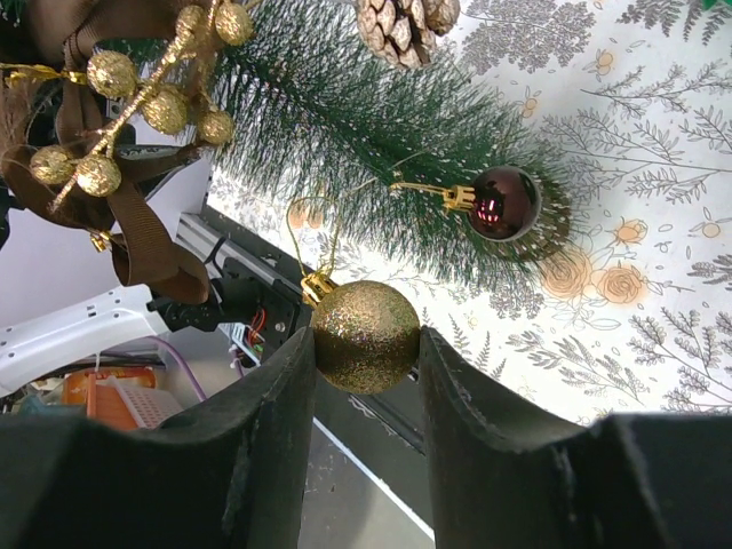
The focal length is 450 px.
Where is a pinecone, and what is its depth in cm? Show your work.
Position in the image: (397, 29)
Opposite edges: (360, 34), (443, 34)
Span in pixels = 443 - 360 = 83 px
Real span ≈ 3.3 cm
Distance = focal length * real span / span in pixels = 450 * 3.3 / 83 = 17.9 cm
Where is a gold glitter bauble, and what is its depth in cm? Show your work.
Position in the image: (364, 323)
Opposite edges: (365, 281), (365, 392)
Span in pixels = 392 - 281 = 111 px
Real span ≈ 3.6 cm
Distance = focal length * real span / span in pixels = 450 * 3.6 / 111 = 14.6 cm
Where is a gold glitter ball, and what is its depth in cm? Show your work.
Position in the image: (97, 172)
Opposite edges: (83, 190), (112, 161)
Span in pixels = sqrt((112 - 83)^2 + (190 - 161)^2) = 41 px
Real span ≈ 1.4 cm
Distance = focal length * real span / span in pixels = 450 * 1.4 / 41 = 15.4 cm
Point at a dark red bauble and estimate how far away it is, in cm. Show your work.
Position in the image: (504, 214)
Opposite edges: (504, 166), (504, 240)
Span in pixels = 240 - 166 = 74 px
Real span ≈ 3.7 cm
Distance = focal length * real span / span in pixels = 450 * 3.7 / 74 = 22.5 cm
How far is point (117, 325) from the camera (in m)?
0.513
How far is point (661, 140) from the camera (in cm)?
30.9
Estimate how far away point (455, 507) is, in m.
0.079
